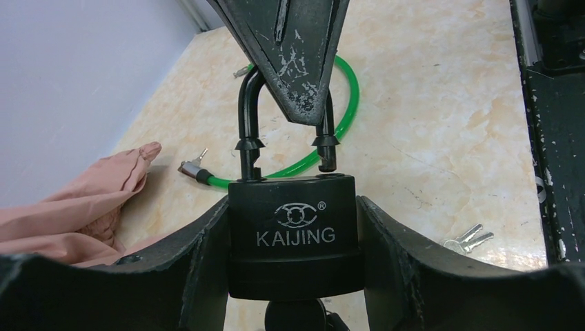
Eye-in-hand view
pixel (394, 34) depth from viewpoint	456 mm
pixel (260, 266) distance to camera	114 mm
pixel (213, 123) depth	522 mm
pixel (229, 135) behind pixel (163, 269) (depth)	420 mm
